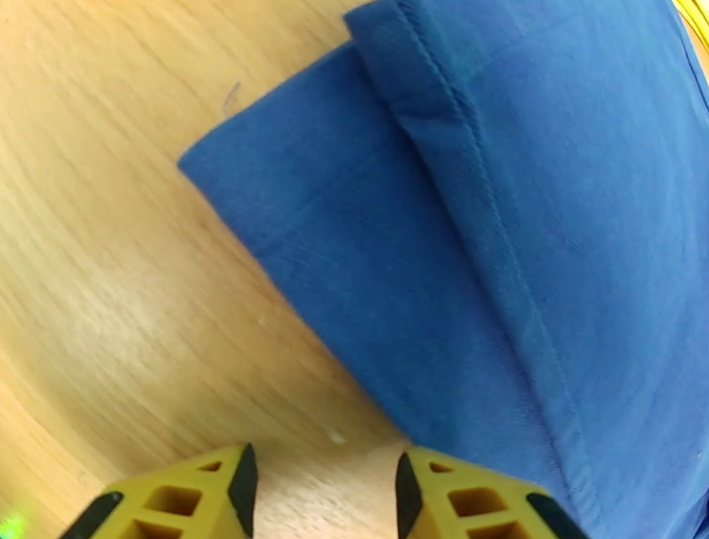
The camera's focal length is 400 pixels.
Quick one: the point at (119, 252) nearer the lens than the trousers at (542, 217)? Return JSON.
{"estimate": true}
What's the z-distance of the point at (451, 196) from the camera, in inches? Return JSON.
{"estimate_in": 4}
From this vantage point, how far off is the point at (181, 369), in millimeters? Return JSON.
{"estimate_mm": 84}
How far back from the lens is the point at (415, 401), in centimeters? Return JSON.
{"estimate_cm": 10}
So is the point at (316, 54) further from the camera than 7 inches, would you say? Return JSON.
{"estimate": false}
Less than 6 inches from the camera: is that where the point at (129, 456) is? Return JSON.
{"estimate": true}
